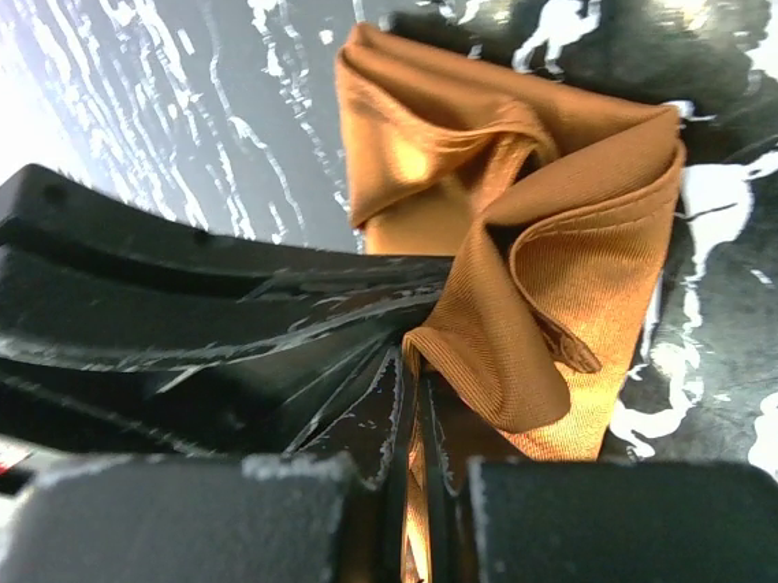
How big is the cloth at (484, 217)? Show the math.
True size ≈ 6.8 cm
Endpoints: (442, 374), (523, 76)
Size in pixels = sqrt((523 - 442)^2 + (374 - 76)^2) = 309 px
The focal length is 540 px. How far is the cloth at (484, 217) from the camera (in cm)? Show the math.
Depth = focal length * true size / size in pixels = 540 * 6.8 / 309 = 11.9 cm
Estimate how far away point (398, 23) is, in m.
0.142
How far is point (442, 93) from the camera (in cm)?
12.5
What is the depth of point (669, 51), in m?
0.099
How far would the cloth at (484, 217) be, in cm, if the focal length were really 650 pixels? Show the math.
Depth = focal length * true size / size in pixels = 650 * 6.8 / 309 = 14.3 cm
